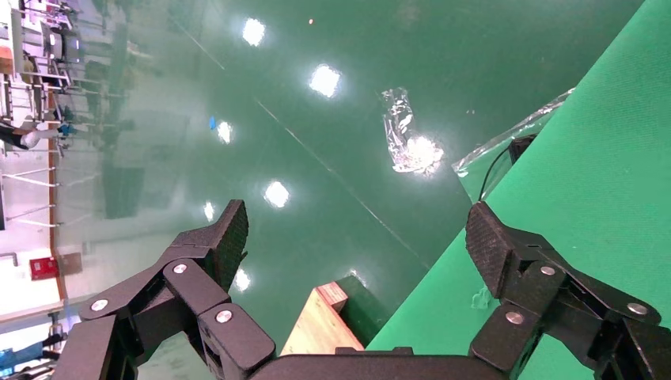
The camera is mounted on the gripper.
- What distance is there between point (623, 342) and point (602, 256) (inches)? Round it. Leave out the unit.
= 6
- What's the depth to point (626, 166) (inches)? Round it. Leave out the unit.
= 8
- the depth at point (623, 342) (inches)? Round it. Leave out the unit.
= 3
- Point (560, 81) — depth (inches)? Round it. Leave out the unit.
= 10
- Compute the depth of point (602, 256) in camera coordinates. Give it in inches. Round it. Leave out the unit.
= 8
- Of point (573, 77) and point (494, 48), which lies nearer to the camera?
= point (573, 77)
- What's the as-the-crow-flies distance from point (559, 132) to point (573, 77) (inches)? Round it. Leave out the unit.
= 3
